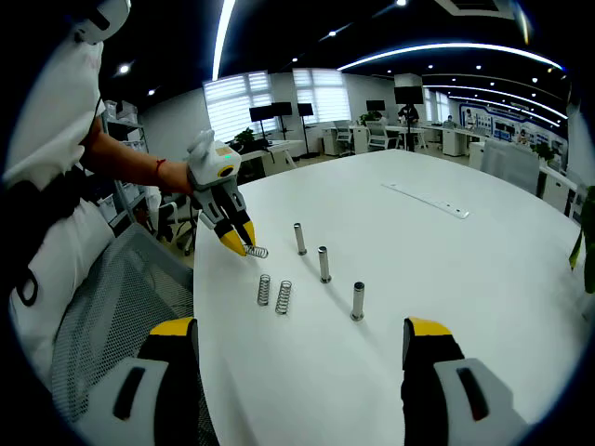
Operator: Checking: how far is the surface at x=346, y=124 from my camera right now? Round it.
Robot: 4.02 m
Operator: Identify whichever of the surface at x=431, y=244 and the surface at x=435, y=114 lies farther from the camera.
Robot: the surface at x=435, y=114
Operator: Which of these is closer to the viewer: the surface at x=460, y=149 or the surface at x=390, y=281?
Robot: the surface at x=390, y=281
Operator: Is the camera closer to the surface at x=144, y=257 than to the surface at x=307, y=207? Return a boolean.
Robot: true
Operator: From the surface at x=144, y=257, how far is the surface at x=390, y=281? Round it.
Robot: 0.42 m
